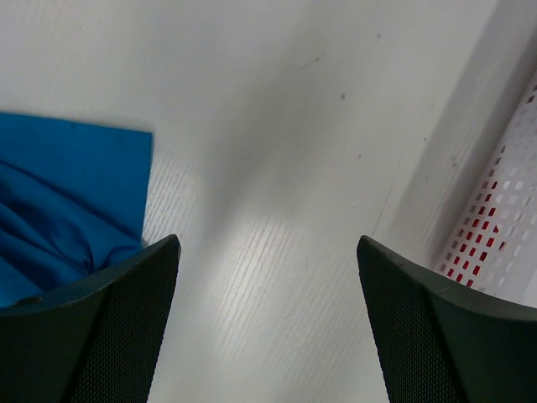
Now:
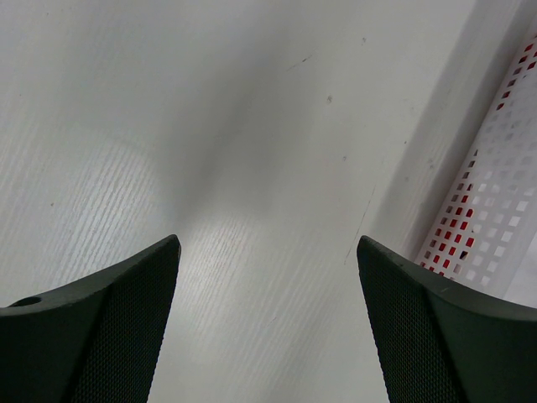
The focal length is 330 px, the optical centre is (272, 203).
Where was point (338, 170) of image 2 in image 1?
[353, 168]
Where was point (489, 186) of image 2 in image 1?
[513, 184]
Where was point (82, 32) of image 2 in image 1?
[110, 43]
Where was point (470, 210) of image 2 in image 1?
[492, 209]
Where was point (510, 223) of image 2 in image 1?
[531, 221]
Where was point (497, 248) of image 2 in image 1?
[517, 248]
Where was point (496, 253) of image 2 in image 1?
[515, 254]
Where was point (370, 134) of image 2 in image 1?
[386, 132]
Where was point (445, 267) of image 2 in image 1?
[464, 268]
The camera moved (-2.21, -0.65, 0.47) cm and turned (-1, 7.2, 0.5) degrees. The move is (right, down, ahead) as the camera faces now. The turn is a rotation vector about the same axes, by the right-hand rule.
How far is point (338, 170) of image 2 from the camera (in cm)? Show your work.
Match in image 1: (353, 168)
Lens distortion: small
Without the rotation = (353, 168) rotated by (1, -7.2, -0.5) degrees = (310, 162)
Parallax in x = 310 − 338 = -28 px
Pixels from centre = 310 − 272 = 38 px
Depth = (focal length × move right − pixels from centre × move ahead) / parallax = (330 × (-2.21) − 38 × 0.47) / (-28) = (-729.3 − 17.86) / (-28) = -747.16 / (-28) = 26.7 cm
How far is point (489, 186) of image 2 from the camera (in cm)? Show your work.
Match in image 1: (513, 184)
Lens distortion: small
Without the rotation = (513, 184) rotated by (1, -7.2, -0.5) degrees = (455, 178)
Parallax in x = 455 − 489 = -34 px
Pixels from centre = 455 − 272 = 183 px
Depth = (focal length × move right − pixels from centre × move ahead) / parallax = (330 × (-2.21) − 183 × 0.47) / (-34) = (-729.3 − 86.01) / (-34) = -815.31 / (-34) = 24.0 cm
